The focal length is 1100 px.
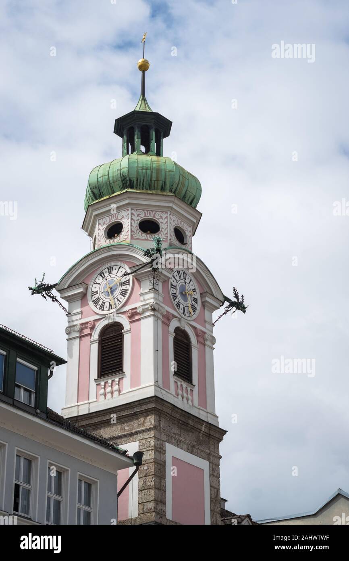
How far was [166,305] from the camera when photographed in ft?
137

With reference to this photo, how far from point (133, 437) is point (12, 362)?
1309cm

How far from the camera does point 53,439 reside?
84.5 ft

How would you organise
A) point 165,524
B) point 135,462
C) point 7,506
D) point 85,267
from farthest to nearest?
point 85,267 > point 165,524 > point 135,462 > point 7,506

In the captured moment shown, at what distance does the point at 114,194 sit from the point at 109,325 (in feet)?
20.8

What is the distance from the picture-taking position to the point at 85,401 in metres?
40.4

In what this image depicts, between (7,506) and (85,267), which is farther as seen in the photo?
(85,267)

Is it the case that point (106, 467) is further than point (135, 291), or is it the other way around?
point (135, 291)

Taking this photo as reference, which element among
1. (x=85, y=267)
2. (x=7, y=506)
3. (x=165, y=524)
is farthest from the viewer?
(x=85, y=267)

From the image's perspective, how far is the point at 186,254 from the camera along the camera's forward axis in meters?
43.3

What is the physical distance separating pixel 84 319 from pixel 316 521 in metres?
11.9

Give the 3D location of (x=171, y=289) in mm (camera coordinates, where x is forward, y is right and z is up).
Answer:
(42250, -101, -333)

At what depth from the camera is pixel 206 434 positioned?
40438mm

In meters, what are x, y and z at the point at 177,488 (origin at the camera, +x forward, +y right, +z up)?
(37.78, 0.10, -7.12)

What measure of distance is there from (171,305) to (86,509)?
53.6 ft

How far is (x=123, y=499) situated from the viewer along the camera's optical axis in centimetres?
3678

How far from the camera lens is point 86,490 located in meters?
26.6

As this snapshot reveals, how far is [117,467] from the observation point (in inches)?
1090

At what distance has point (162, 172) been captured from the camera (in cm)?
4575

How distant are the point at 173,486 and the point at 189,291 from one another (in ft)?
28.3

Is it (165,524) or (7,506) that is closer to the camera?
(7,506)

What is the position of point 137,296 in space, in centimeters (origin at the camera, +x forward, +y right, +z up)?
(4166, -140, -62)

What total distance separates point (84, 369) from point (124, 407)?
3.21 m
